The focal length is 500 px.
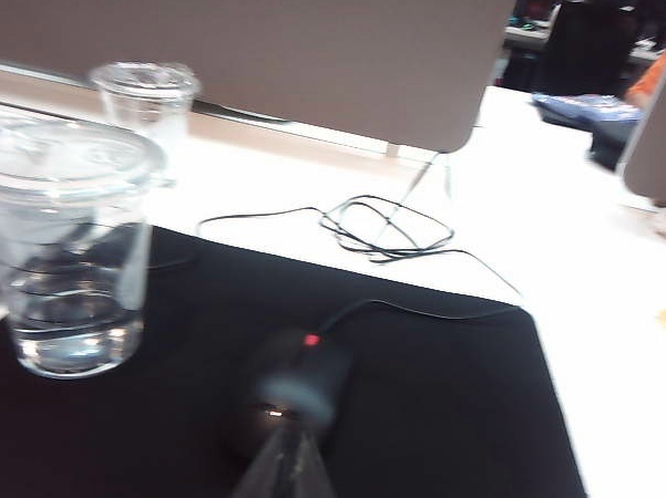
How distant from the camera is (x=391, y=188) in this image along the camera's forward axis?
2.028 ft

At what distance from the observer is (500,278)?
468mm

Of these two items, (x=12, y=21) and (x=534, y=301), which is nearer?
(x=534, y=301)

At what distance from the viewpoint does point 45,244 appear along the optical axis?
0.780 ft

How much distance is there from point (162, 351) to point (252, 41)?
0.495m

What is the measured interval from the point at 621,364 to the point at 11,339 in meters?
0.420

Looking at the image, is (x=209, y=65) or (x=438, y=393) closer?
(x=438, y=393)

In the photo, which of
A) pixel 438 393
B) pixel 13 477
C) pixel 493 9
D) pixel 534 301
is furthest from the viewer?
pixel 493 9

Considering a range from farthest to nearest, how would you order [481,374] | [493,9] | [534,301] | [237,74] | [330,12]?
[237,74] → [330,12] → [493,9] → [534,301] → [481,374]

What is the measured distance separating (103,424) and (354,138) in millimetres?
566

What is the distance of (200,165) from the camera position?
0.589 m

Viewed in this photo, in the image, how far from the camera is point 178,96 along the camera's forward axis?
1.523 feet

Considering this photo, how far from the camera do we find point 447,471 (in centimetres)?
27.0

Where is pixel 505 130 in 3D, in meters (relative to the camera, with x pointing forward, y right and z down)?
(0.958, 0.329, -0.227)

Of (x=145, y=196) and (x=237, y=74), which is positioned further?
(x=237, y=74)

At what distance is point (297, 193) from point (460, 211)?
0.630 feet

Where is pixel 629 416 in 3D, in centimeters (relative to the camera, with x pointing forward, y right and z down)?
(33.3, 19.8, 11.2)

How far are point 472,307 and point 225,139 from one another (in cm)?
41.8

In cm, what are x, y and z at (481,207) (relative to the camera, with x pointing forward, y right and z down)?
(60.9, 18.0, -5.0)

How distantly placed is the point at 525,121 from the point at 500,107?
0.089 m

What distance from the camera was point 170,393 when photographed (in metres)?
0.288

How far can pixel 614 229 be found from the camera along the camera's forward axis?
61.5 cm

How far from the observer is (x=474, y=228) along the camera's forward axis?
0.555 meters
